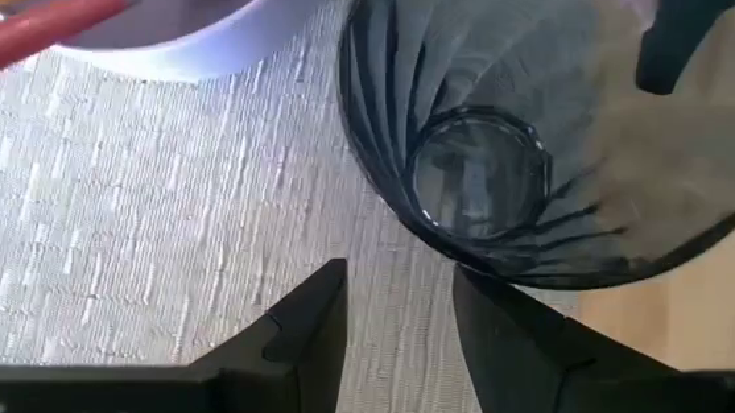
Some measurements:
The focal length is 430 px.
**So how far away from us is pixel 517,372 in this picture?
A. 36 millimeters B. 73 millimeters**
B.

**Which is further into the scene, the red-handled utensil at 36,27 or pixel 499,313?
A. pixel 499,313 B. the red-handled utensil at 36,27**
B.

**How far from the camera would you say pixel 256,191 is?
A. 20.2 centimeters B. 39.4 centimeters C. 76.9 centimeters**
A.

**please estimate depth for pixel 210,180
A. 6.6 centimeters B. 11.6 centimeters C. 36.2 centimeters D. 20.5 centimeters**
D.

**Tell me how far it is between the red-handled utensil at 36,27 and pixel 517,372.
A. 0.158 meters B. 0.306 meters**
A.

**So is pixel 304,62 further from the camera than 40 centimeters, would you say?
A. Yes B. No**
B.

